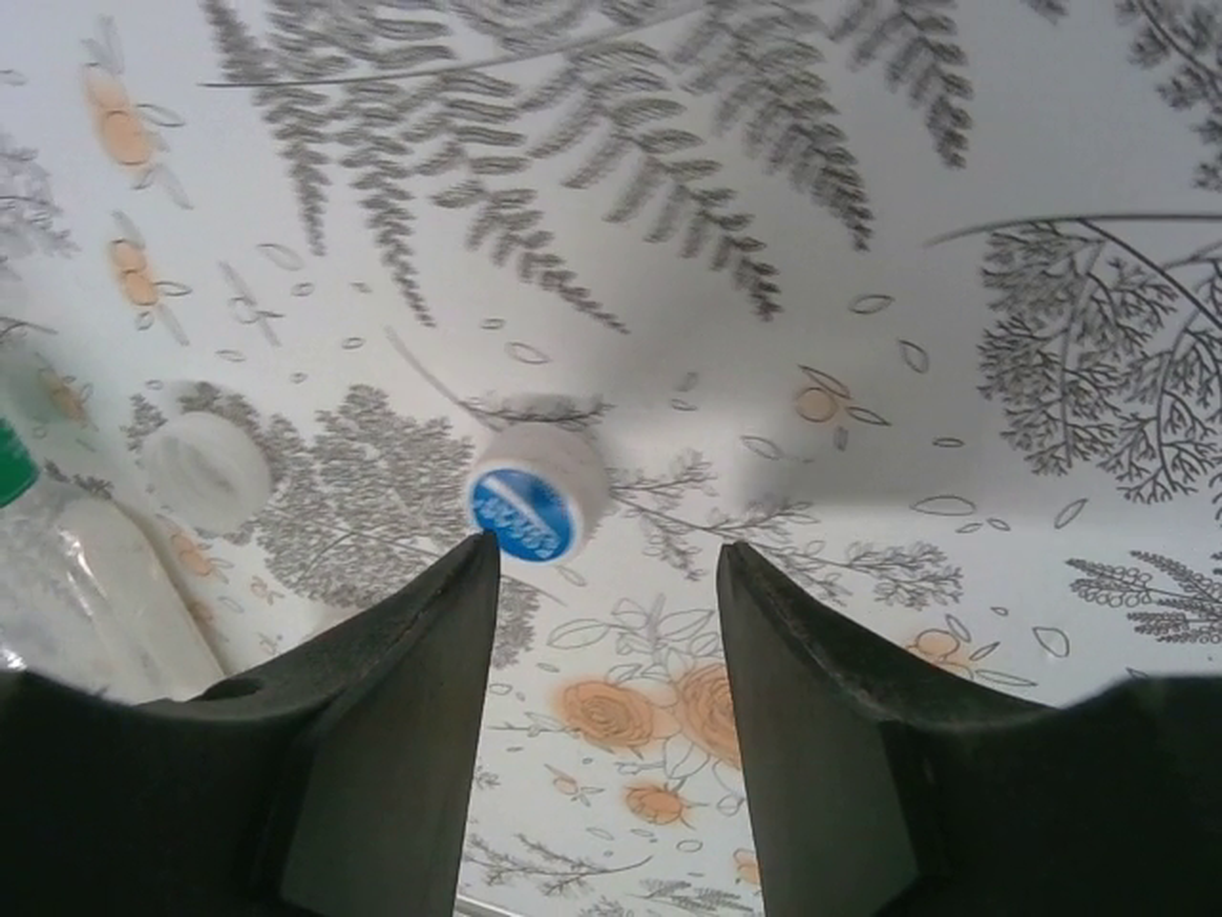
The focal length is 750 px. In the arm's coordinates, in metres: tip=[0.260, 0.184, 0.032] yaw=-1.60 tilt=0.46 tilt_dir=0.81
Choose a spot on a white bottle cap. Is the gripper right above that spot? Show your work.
White bottle cap: at (537, 488)
Where the gripper would land: (639, 495)
Error right in the image ~ -0.017 m
Error up in the image ~ 0.008 m
Image right, in the arm's axes = (cos(yaw), sin(yaw)) = (cos(-1.60), sin(-1.60)) = (-0.029, -1.000)
Image up, in the arm's axes = (-sin(yaw), cos(yaw)) = (1.000, -0.029)
Move = error right * image right + error up * image up = -0.017 * (-0.029, -1.000) + 0.008 * (1.000, -0.029) = (0.008, 0.017) m
New position = tip + move = (0.260, 0.184) + (0.008, 0.017) = (0.268, 0.201) m
Distance to move = sqrt(0.008**2 + 0.017**2) = 0.019 m
Lined up (within 0.02 m)? 0.019 < 0.02, so yes
